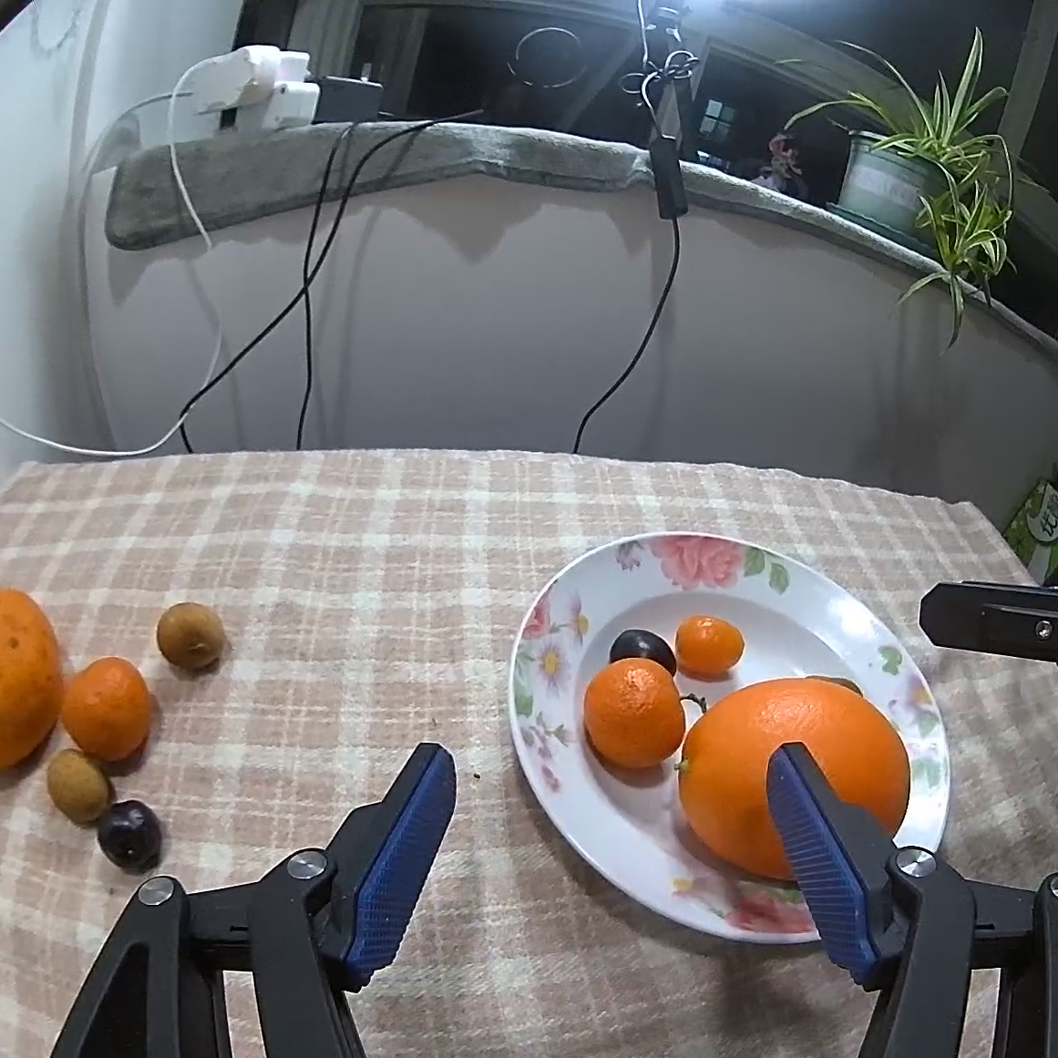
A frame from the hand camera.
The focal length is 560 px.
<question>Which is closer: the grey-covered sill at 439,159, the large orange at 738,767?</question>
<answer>The large orange</answer>
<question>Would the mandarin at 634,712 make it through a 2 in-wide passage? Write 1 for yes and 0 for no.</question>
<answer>1</answer>
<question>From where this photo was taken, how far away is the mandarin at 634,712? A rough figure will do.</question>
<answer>Approx. 18 cm</answer>
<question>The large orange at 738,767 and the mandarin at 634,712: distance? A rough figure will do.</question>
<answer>Approx. 4 cm</answer>
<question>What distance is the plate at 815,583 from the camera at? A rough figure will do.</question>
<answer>Approx. 26 cm</answer>
